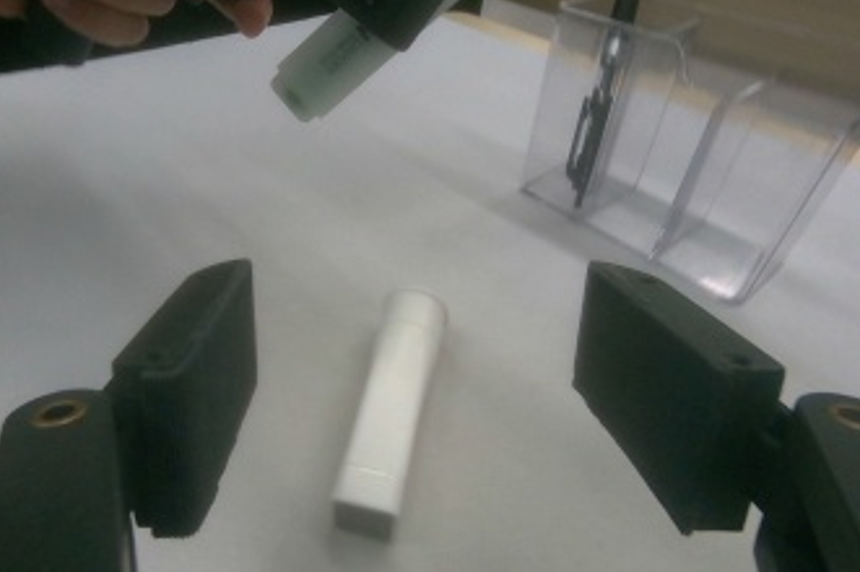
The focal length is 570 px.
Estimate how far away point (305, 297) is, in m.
0.249
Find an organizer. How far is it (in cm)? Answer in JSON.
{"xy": [746, 97], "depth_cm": 22.7}
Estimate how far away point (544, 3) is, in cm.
181.4
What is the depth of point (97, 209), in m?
0.293
